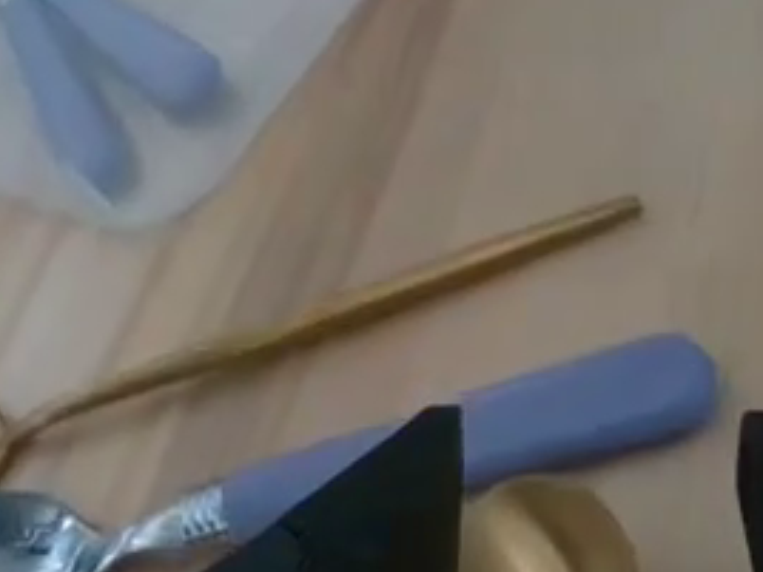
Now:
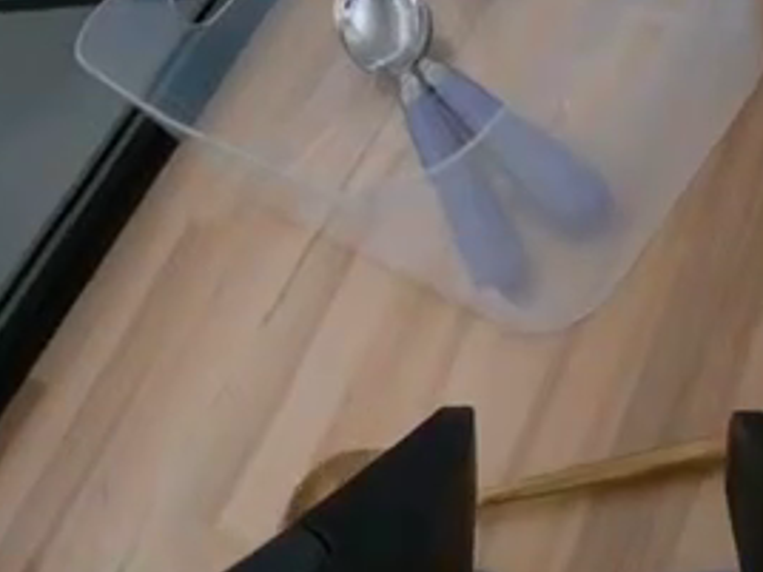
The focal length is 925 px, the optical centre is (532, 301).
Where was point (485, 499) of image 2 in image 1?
[60, 411]
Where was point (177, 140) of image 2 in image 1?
out of view
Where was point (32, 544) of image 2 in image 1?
out of view
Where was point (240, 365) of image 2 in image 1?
out of view
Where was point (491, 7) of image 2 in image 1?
out of view
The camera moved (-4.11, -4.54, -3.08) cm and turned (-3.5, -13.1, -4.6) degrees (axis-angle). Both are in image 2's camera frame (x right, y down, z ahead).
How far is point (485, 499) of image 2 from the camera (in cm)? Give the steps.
Same point in image 1: (60, 411)
Lens distortion: small
Corrected for the turn = (60, 411) rotated by (3.5, 13.1, 4.6) degrees = (299, 320)
Disparity in x = 299 - 485 = -186 px
Pixels from centre = 299 - 532 = -233 px
Depth = (focal length * move right - pixels from centre * move ahead) / disparity = (925 * (-4.11) - (-233) * (-3.08)) / (-186) = (-3801.75 - 717.64) / (-186) = -4519.39 / (-186) = 24.3 cm
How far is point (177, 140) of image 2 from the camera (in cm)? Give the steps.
Same point in image 1: out of view, so can't triangulate
Depth by eye ≈ 40.1 cm
